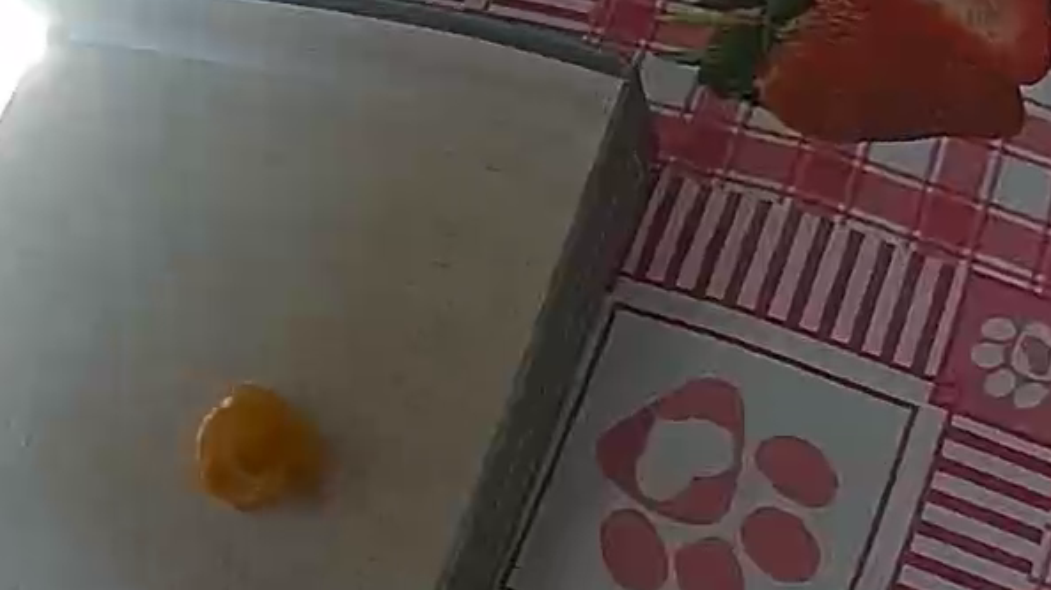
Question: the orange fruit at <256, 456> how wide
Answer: Best guess: 2.5 centimeters.

